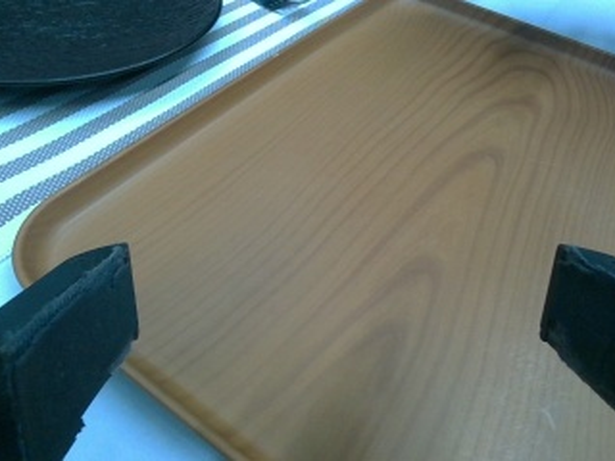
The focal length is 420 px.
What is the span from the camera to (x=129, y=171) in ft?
0.643

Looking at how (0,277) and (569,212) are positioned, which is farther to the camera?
(569,212)

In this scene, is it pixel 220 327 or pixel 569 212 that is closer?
pixel 220 327

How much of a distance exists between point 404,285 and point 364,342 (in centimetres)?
3.3

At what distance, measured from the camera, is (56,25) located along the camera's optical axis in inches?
10.59

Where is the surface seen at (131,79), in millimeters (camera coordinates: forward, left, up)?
(251, 107, 92)

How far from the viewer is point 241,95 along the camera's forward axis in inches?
9.59

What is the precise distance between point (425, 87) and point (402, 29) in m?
0.081

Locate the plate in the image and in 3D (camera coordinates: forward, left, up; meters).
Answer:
[39, 39], at (0.257, 0.168, 0.120)

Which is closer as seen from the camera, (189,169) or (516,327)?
(516,327)

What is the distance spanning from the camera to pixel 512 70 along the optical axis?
0.307 meters

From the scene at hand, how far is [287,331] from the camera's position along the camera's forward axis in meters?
0.158

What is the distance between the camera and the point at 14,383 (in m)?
0.051

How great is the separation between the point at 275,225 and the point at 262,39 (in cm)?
17.8

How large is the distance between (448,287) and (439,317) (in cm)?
1.7

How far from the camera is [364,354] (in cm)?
15.6

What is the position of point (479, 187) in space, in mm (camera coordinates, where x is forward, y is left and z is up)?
(222, -91, 23)

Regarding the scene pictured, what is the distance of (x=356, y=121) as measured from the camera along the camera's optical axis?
0.246m
